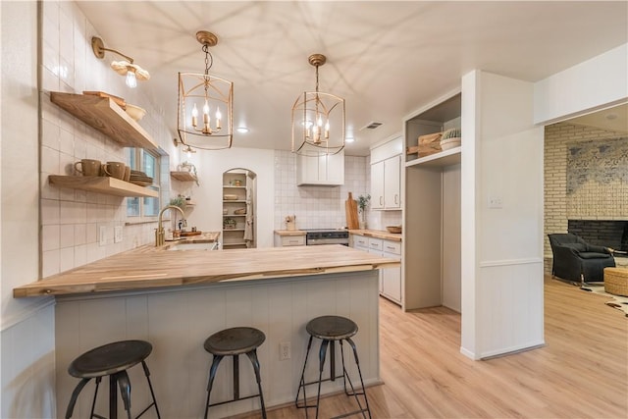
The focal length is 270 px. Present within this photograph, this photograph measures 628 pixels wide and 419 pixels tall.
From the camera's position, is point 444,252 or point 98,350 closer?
point 98,350

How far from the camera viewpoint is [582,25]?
5.71 feet

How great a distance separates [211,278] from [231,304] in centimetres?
40

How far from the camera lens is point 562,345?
2.57 meters

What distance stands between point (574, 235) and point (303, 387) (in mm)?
5942

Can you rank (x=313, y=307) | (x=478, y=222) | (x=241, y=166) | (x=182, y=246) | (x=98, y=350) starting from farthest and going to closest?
(x=241, y=166) → (x=182, y=246) → (x=478, y=222) → (x=313, y=307) → (x=98, y=350)

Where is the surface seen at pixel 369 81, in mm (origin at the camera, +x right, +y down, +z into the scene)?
(506, -1164, 2494)

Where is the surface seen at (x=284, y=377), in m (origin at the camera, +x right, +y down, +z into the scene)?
(-0.20, 1.12, 1.82)

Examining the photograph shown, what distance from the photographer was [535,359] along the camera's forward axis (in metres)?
2.36

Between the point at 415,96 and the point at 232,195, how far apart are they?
4.76 meters

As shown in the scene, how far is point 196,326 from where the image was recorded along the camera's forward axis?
5.37 ft

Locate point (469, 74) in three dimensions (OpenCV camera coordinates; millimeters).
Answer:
(1346, -1172, 2365)

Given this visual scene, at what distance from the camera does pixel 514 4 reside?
1566 millimetres

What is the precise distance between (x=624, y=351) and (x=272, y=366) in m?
3.12

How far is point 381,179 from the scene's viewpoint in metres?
4.36

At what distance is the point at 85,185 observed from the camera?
1.39 metres

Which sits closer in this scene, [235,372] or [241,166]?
[235,372]

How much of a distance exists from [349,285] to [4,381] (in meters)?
1.74

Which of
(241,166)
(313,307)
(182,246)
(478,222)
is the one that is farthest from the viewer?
(241,166)

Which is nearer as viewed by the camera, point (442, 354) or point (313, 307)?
point (313, 307)

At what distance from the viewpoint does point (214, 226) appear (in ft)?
16.4

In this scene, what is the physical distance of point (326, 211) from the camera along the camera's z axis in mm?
5453

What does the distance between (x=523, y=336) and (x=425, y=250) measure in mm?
1298
